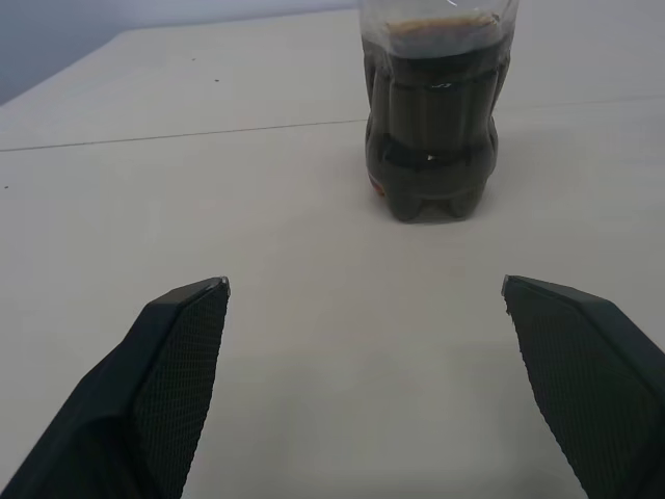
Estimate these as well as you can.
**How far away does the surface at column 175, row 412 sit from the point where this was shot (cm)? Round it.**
Maybe 7 centimeters.

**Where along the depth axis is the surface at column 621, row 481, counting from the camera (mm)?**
The depth is 63 millimeters.

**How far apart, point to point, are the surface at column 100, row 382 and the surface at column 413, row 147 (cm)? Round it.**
I'd say 15 centimeters.

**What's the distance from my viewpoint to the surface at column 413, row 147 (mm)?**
Around 175 millimeters.

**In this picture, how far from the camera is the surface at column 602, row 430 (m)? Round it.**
Roughly 0.07 meters.

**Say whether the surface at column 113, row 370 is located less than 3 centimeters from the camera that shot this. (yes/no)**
no

